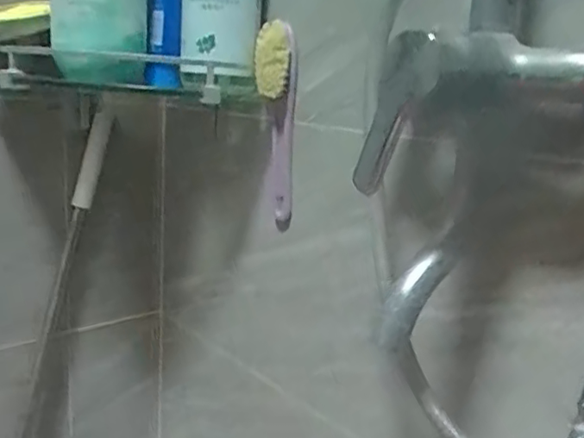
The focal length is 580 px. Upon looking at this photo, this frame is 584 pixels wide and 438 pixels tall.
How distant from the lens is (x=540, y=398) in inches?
16.55

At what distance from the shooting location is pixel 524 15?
1.198 ft

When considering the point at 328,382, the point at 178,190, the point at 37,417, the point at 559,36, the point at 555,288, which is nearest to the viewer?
the point at 559,36

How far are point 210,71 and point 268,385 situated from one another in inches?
14.38

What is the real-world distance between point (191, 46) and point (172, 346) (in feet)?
1.490

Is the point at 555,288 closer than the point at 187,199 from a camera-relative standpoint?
Yes

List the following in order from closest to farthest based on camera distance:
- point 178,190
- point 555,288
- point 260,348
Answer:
1. point 555,288
2. point 260,348
3. point 178,190

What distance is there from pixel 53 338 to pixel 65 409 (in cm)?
10.9

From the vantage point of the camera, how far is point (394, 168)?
1.640 ft

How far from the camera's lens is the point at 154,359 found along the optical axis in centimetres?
86.9

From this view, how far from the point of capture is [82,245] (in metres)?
0.794

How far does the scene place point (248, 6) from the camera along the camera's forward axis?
0.635m

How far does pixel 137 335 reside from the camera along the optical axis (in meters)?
0.852

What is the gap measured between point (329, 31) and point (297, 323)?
0.306m

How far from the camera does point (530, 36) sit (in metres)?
0.374

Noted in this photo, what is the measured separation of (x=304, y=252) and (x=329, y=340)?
0.311 feet

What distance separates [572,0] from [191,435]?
73.1 centimetres

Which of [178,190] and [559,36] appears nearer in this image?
[559,36]

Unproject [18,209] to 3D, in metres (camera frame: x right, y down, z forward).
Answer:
(-0.313, -0.010, 0.661)

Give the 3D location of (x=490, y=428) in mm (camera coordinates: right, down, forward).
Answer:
(151, 160, 440)

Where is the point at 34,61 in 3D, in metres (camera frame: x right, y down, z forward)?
(-0.263, -0.161, 0.591)

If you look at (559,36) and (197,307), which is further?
(197,307)

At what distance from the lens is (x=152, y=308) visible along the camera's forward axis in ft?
2.790
